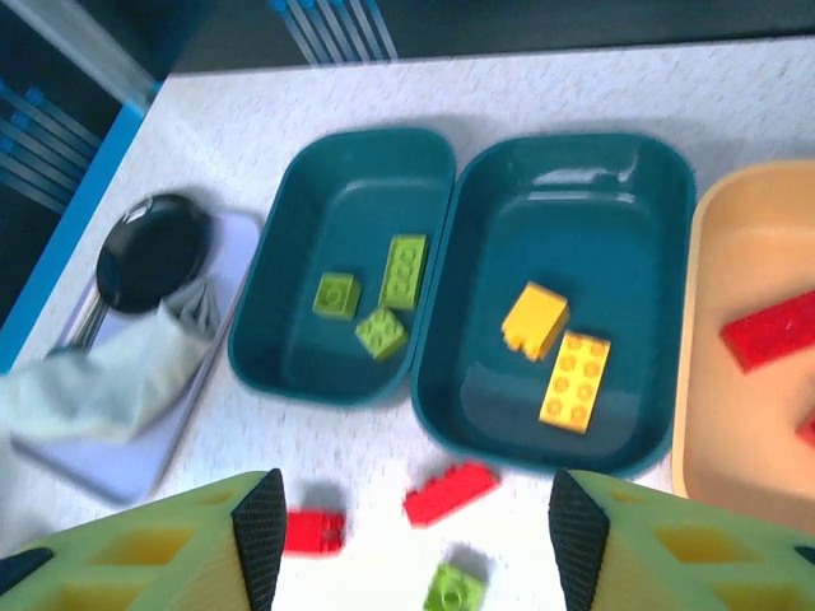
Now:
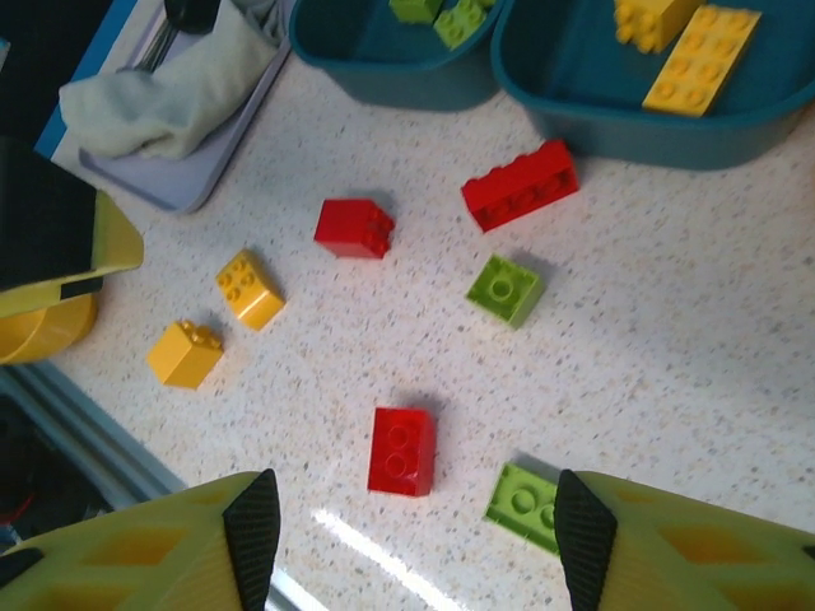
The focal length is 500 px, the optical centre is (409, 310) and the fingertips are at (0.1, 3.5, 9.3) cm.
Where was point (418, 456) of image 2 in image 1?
out of view
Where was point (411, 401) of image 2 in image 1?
out of view
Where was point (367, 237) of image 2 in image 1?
[323, 544]
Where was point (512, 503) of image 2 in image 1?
out of view
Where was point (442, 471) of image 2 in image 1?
out of view
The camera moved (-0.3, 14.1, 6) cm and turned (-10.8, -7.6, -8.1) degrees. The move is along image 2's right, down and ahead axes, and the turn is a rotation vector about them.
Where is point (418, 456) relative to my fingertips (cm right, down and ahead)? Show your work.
Same point in image 1: out of view, so can't triangulate
Depth: about 27.5 cm
Right of the camera = (x - centre x) * depth / focal length = (418 - 409) * 27.5 / 500 = 0.5 cm
Down from the camera = (y - centre y) * depth / focal length = (456 - 310) * 27.5 / 500 = 8.0 cm
Offset = (right, down, depth) - fingertips = (0.5, 8.0, 27.5) - (0.1, 3.5, 9.3) = (0.4, 4.5, 18.2) cm
Would the fingertips close on that exact spot? no
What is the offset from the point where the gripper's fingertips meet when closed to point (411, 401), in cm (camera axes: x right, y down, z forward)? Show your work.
Same point in image 1: out of view, so can't triangulate
Depth: about 31.1 cm
Right of the camera = (x - centre x) * depth / focal length = (411 - 409) * 31.1 / 500 = 0.1 cm
Down from the camera = (y - centre y) * depth / focal length = (401 - 310) * 31.1 / 500 = 5.7 cm
Offset = (right, down, depth) - fingertips = (0.1, 5.7, 31.1) - (0.1, 3.5, 9.3) = (0.0, 2.2, 21.8) cm
Would the fingertips close on that exact spot? no
